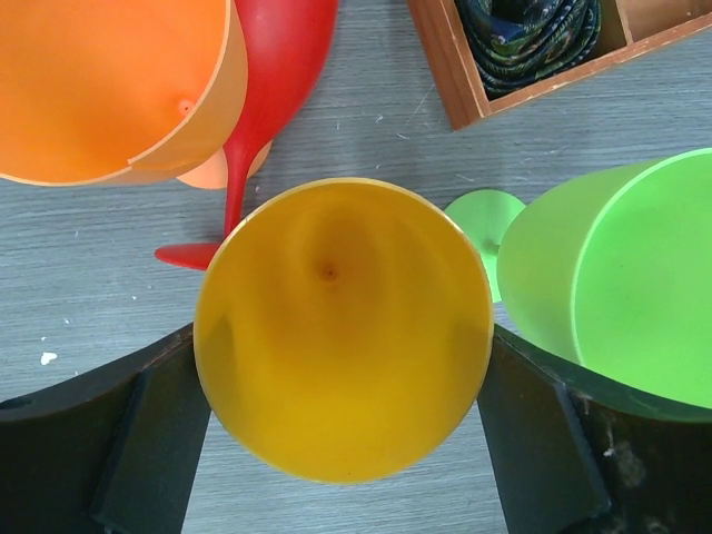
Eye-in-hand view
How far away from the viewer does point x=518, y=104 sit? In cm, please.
approx. 22.9cm

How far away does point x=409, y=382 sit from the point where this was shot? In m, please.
approx. 0.150m

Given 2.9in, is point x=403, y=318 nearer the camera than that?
nope

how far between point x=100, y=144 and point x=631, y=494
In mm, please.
approx. 175mm

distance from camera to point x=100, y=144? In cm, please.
approx. 15.3cm

